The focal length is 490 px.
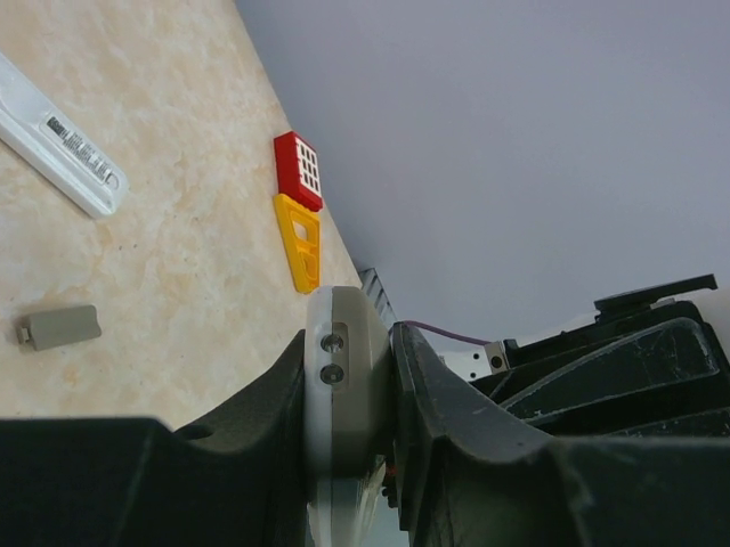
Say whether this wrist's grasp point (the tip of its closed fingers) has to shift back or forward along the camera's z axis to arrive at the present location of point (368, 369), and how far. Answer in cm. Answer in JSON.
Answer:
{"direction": "back", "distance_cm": 3.9}

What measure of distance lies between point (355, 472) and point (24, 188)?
341 mm

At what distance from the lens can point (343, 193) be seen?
2.781ft

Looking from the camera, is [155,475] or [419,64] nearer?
[155,475]

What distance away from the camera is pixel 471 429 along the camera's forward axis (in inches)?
3.18

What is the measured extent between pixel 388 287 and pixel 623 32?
1.736 ft

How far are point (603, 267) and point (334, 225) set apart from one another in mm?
444

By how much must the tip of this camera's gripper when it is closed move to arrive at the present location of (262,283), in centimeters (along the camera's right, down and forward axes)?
(-11.7, -0.8, 42.2)

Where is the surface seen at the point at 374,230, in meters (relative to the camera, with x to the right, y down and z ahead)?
(0.016, -0.075, 0.867)

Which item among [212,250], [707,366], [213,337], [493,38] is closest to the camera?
[707,366]

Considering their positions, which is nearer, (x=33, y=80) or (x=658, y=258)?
(x=33, y=80)

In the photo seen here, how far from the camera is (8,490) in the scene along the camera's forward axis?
0.029 m

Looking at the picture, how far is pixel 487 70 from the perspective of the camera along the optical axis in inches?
28.18

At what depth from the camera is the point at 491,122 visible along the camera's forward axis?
0.746 metres

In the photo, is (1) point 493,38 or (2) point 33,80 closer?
(2) point 33,80

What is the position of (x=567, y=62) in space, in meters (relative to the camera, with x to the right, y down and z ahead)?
(0.283, -0.296, 0.688)

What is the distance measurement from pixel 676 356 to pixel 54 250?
0.371 metres

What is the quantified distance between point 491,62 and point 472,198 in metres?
0.206

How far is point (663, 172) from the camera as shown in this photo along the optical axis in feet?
2.362

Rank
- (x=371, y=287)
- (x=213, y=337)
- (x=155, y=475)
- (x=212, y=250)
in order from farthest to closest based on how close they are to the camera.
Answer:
1. (x=371, y=287)
2. (x=212, y=250)
3. (x=213, y=337)
4. (x=155, y=475)

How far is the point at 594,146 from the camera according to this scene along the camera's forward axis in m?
0.727

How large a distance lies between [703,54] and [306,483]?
78.6 cm

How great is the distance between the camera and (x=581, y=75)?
0.692 m

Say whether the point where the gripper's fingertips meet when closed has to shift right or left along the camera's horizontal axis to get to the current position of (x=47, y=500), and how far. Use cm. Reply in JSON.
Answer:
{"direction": "left", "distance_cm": 1.8}

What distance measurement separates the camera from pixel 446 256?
860mm

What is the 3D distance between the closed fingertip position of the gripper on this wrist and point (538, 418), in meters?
0.079

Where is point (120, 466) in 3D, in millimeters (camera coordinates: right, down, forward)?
(-15, 12, 31)
